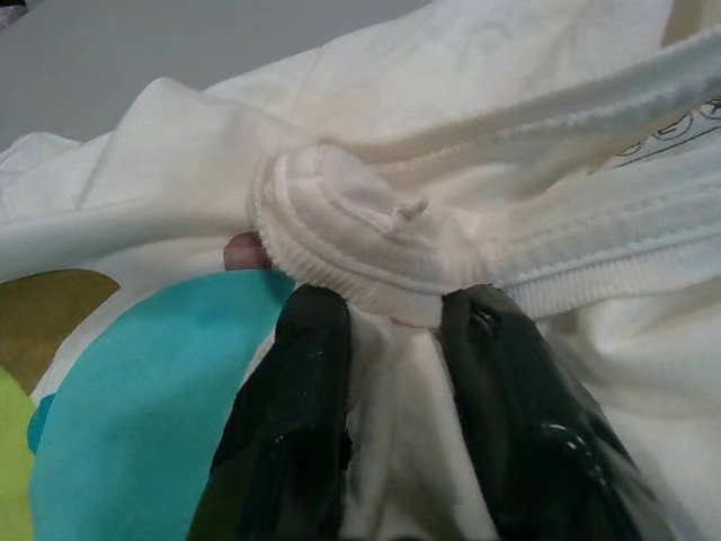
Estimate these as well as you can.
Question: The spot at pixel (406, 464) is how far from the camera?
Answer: Its depth is about 76 millimeters.

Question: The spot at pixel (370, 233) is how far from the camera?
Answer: Its depth is about 86 millimeters.

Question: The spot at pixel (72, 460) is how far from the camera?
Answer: Its depth is about 102 millimeters.

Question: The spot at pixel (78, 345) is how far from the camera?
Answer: Its depth is about 115 millimeters.

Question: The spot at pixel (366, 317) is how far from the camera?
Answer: Its depth is about 87 millimeters.

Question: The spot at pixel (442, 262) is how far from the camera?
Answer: Its depth is about 92 millimeters.

